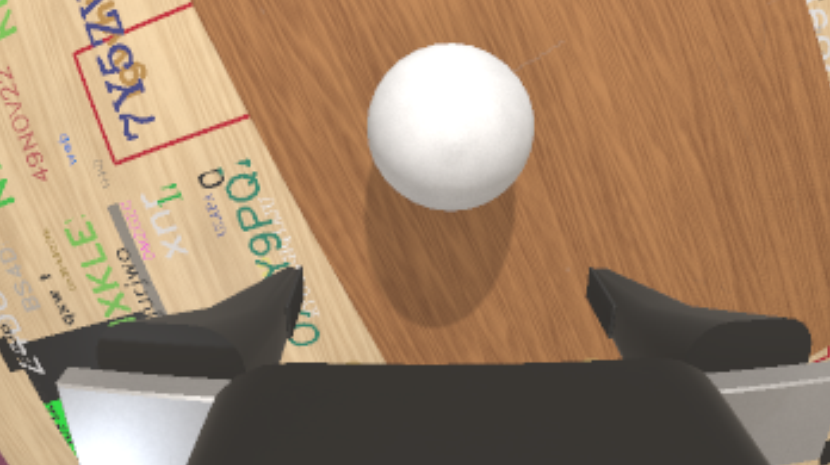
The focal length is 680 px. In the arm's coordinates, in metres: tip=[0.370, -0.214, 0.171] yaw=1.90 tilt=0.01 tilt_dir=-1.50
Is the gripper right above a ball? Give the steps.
Ball: at (449, 127)
Where the gripper would land: (435, 174)
Error right in the image ≈ 0.005 m
Error up in the image ≈ 0.017 m
Image right, in the arm's axes = (cos(yaw), sin(yaw)) = (cos(1.90), sin(1.90)) = (-0.323, 0.946)
Image up, in the arm's axes = (-sin(yaw), cos(yaw)) = (-0.946, -0.323)
Move = error right × image right + error up × image up = 0.005 × (-0.323, 0.946) + 0.017 × (-0.946, -0.323) = (-0.018, -0.001) m
Goal = tip + move = (0.370, -0.214) + (-0.018, -0.001) = (0.352, -0.215) m
Length of the move = √((-0.018)² + (-0.001)²) = 0.018 m
Lined up (within 0.02 m)? 0.018 < 0.02, so yes
